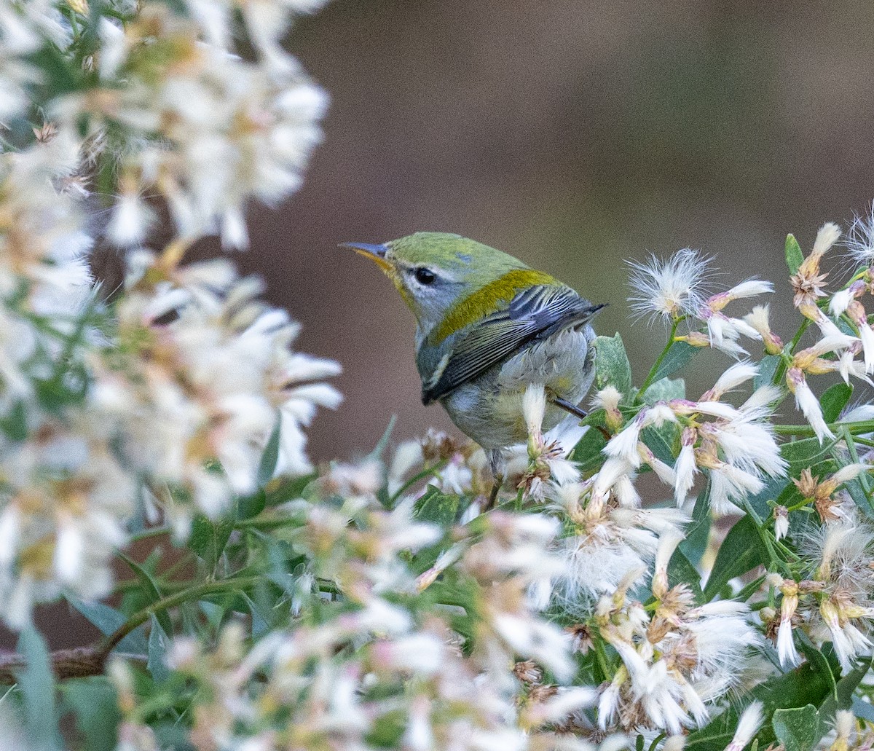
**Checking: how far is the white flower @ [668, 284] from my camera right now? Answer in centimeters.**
Roughly 25.7 centimeters from the viewpoint.

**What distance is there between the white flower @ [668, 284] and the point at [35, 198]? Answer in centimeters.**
Looks like 10.9 centimeters.

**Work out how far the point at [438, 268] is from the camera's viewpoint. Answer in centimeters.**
Roughly 36.8 centimeters from the viewpoint.

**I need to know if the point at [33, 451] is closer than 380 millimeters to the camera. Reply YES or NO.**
YES

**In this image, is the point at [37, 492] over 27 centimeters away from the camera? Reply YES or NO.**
NO

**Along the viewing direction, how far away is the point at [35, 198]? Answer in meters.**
I'd estimate 0.190 meters.

